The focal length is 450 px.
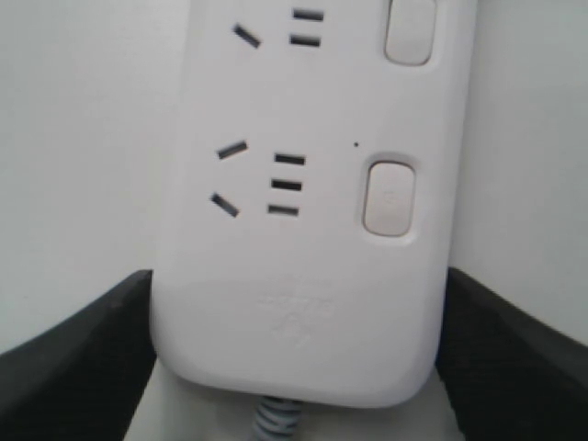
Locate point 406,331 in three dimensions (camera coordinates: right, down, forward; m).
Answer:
(0.027, 0.031, 0.108)

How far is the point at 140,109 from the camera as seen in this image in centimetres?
14.5

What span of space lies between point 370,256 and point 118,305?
0.058m

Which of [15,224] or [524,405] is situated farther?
[15,224]

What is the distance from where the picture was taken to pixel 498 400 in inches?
3.70

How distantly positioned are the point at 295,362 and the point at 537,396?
0.164ft

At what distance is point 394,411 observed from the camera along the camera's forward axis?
0.139 m

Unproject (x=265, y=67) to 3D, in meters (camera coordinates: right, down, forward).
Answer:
(-0.007, -0.033, 0.114)

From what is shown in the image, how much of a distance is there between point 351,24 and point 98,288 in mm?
108

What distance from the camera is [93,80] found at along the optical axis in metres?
0.146

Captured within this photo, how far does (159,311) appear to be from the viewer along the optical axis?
4.33 inches

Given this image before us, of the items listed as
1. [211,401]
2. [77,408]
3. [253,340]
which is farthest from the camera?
[211,401]

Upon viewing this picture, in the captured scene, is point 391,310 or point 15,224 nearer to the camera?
point 391,310

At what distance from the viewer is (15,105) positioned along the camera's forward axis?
147 mm

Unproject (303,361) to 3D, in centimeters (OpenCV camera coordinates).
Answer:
(0.3, 3.8, 10.7)

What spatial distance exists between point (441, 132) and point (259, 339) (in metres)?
0.068

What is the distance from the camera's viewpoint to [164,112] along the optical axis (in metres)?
0.145

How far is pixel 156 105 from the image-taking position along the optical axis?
0.145 m

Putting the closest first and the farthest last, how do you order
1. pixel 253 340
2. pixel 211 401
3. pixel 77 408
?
pixel 77 408, pixel 253 340, pixel 211 401

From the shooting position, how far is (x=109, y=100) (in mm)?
146

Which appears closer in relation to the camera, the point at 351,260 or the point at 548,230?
the point at 351,260

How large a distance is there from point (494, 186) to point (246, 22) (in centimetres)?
8.9

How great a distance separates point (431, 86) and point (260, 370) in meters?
0.081
